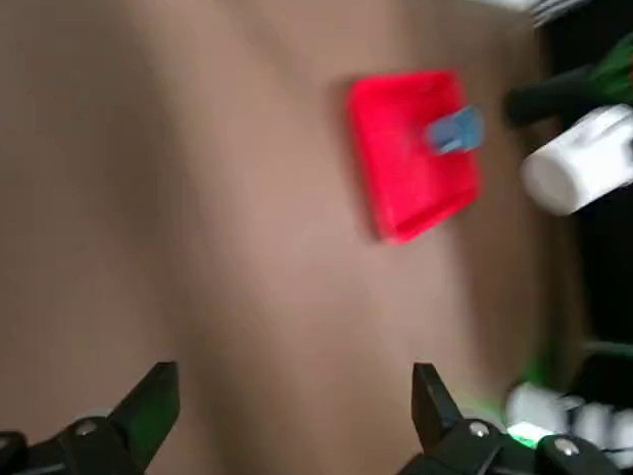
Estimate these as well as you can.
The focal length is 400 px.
**What's the distance to the surface at column 432, row 11 from the camera position?
A: 0.40 metres
B: 0.81 metres**
B: 0.81 metres

**What's the distance to the surface at column 279, row 307 from the camera position?
A: 0.30 metres
B: 0.18 metres
C: 0.50 metres**
C: 0.50 metres

**What's the distance to the surface at column 501, row 188 from the camera position?
A: 0.97 metres
B: 0.55 metres
C: 1.71 metres
D: 0.31 metres**
A: 0.97 metres

